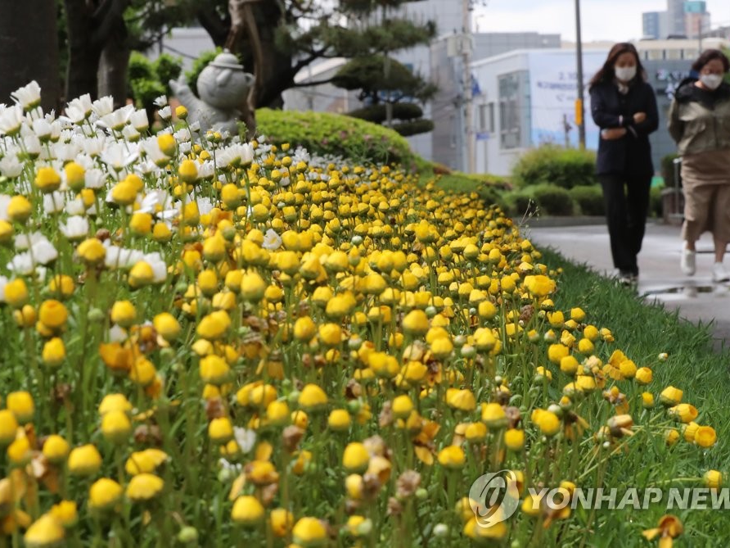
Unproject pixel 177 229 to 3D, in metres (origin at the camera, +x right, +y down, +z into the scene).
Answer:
(-0.44, -0.10, 2.71)

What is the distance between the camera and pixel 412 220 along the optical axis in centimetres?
551

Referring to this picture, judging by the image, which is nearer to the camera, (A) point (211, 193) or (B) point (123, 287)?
(B) point (123, 287)

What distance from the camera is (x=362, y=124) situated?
50.5ft

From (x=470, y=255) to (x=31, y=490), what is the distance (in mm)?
1756

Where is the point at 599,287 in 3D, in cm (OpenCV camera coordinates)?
(133, 7, 651)

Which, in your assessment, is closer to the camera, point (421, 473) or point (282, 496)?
point (282, 496)

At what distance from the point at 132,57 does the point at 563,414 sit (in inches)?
1129

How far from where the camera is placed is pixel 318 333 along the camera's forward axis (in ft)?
7.26

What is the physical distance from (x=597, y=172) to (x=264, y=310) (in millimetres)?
6868

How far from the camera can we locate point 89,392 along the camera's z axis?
2.13m

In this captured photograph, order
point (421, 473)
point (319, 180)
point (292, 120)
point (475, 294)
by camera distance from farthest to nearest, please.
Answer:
point (292, 120)
point (319, 180)
point (475, 294)
point (421, 473)

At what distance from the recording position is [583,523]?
8.02ft

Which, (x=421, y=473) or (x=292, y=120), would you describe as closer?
(x=421, y=473)

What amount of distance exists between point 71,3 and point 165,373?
9.06 m

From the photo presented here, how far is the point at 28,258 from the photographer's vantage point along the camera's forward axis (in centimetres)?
201

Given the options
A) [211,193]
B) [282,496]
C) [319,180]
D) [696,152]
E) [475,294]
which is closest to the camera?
[282,496]

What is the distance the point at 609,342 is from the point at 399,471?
2.56m

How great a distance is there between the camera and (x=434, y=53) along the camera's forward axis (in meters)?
73.4

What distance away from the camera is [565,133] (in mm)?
66790

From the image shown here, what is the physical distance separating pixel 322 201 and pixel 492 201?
365 inches

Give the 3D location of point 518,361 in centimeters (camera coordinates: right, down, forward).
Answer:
(50, 29, 376)

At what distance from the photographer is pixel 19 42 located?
7.73 metres
